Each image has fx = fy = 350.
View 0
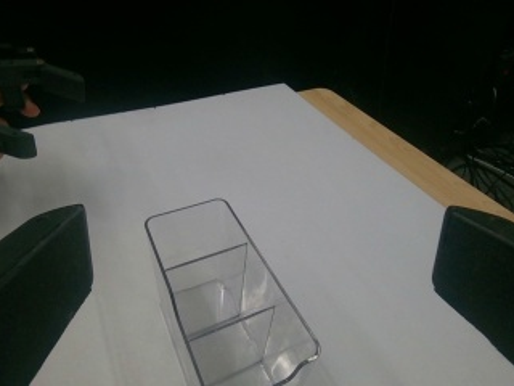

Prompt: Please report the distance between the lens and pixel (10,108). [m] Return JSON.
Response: {"answer_m": 0.325}

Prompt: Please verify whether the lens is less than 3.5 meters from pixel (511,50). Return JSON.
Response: {"answer": true}

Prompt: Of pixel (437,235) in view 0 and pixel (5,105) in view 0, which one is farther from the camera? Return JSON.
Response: {"answer": "pixel (437,235) in view 0"}

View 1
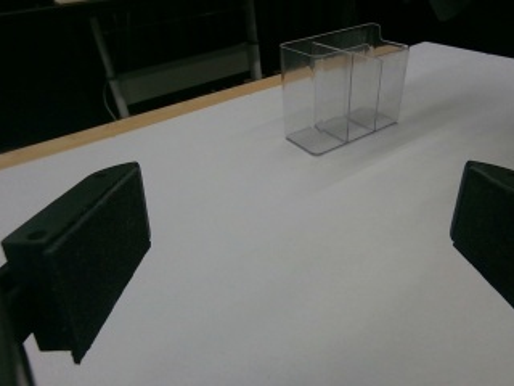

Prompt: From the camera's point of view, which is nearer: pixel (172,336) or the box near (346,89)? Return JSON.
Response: {"answer": "pixel (172,336)"}

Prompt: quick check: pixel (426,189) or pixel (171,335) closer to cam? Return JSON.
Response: {"answer": "pixel (171,335)"}

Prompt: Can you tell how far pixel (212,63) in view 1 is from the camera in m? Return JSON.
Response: {"answer_m": 1.902}

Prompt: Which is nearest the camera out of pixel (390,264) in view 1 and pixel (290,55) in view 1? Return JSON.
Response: {"answer": "pixel (390,264) in view 1"}

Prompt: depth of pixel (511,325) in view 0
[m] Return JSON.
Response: {"answer_m": 0.076}

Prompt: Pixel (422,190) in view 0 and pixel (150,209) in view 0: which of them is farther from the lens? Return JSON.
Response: {"answer": "pixel (422,190) in view 0"}

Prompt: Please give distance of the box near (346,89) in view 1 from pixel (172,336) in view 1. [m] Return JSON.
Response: {"answer_m": 0.266}

